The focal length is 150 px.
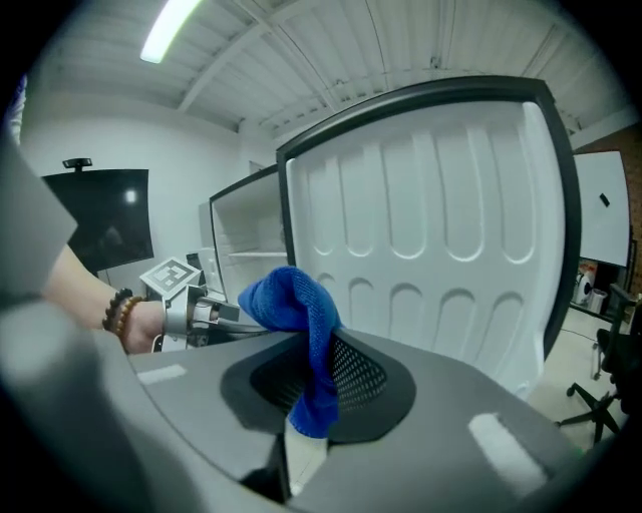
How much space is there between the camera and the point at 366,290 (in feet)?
0.683

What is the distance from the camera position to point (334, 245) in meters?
0.226

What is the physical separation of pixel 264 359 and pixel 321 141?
0.257m

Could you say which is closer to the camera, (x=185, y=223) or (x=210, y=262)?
(x=210, y=262)

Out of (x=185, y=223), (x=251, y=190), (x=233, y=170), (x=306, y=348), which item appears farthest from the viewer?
(x=233, y=170)

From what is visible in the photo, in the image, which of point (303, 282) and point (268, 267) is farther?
point (268, 267)

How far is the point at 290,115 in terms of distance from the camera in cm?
188.8

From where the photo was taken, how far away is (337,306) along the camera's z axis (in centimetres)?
24.2

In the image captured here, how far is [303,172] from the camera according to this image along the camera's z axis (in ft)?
0.751

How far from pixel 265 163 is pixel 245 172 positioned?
1.526ft

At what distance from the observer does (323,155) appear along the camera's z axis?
0.672ft

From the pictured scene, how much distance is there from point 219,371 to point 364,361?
0.069 metres

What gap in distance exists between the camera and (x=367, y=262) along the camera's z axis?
0.200 m

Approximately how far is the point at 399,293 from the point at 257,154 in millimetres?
2669

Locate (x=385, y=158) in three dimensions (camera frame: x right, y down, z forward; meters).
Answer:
(0.075, -0.116, 0.160)

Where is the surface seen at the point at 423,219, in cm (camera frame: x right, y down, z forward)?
(11.3, -3.8, 15.2)

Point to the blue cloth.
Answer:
(297, 302)

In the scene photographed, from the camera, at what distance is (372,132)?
159 mm
